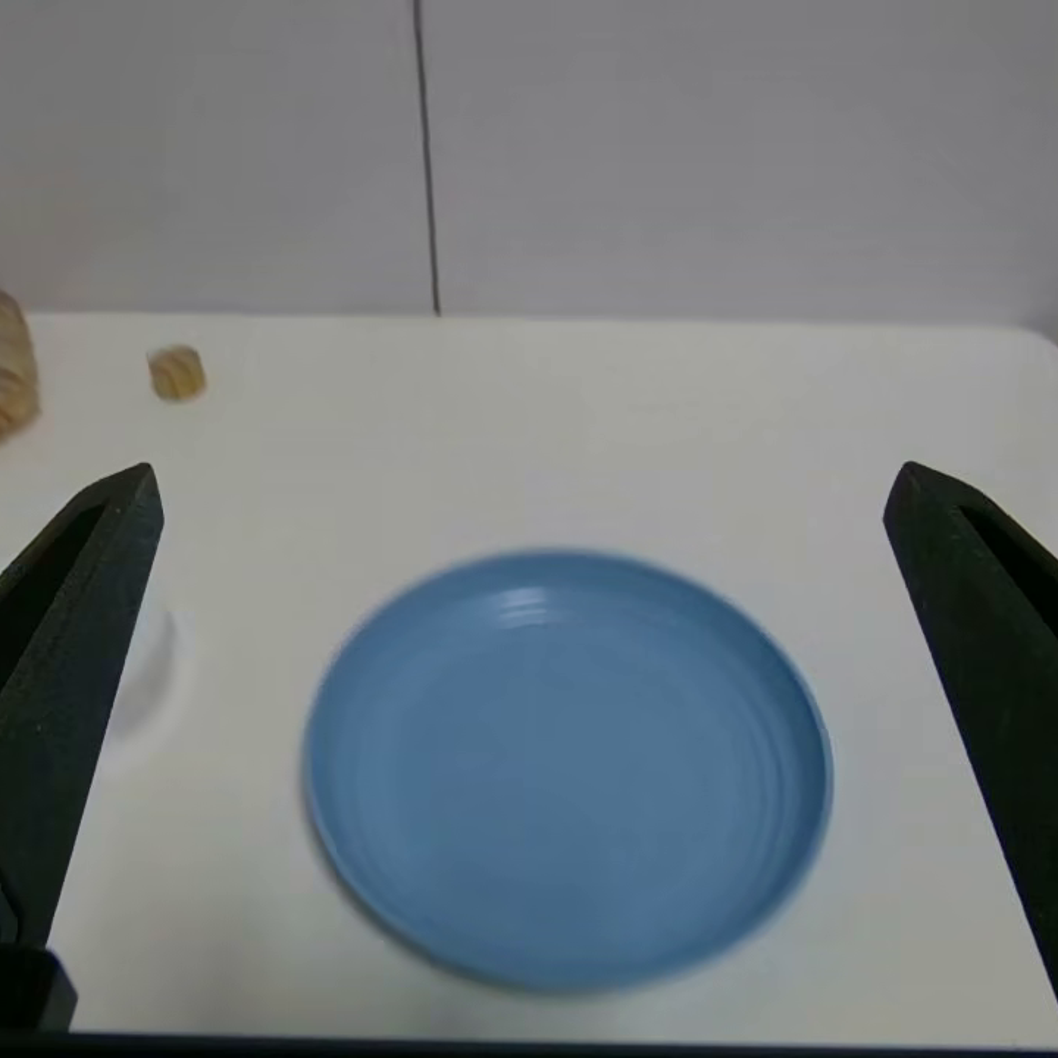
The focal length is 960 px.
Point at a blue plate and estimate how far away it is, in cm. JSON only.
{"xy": [570, 744], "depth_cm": 39.7}
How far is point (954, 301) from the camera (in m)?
0.601
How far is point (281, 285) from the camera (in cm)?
65.1
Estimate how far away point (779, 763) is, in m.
0.377
